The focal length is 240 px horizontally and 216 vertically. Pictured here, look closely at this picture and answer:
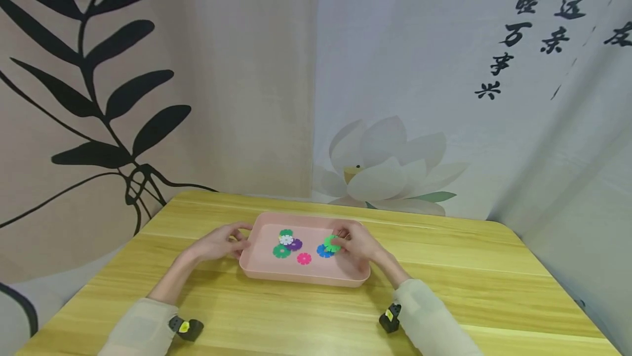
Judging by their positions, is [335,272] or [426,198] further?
[426,198]

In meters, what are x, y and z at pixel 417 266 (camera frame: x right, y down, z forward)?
(0.221, 0.222, 0.539)

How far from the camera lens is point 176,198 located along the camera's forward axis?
0.673 metres

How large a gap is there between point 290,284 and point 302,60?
494 millimetres

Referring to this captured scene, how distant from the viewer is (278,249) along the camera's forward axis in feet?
1.799

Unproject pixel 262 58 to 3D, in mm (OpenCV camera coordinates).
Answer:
(-113, -262, 467)

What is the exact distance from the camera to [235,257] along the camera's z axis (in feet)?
1.663

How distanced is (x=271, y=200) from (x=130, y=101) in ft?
1.346

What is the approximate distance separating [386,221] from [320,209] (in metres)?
0.190

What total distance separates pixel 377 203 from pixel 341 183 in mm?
131

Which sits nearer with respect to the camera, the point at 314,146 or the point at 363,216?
the point at 314,146

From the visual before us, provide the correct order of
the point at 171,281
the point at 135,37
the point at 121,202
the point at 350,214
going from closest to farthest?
1. the point at 171,281
2. the point at 135,37
3. the point at 121,202
4. the point at 350,214

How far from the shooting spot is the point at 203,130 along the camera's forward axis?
1.912 ft

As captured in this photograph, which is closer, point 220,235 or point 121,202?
point 220,235

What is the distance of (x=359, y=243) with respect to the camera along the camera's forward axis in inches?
18.57

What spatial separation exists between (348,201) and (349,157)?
169 mm

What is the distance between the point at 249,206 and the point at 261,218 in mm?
70

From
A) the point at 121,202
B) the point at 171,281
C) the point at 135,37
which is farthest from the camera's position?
the point at 121,202

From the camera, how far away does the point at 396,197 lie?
2.249 feet

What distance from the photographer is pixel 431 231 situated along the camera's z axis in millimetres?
657

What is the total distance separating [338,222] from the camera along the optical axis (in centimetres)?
62.8

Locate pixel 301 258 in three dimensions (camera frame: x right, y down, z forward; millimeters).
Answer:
(-42, 200, 535)

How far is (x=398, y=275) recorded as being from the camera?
1.344 ft
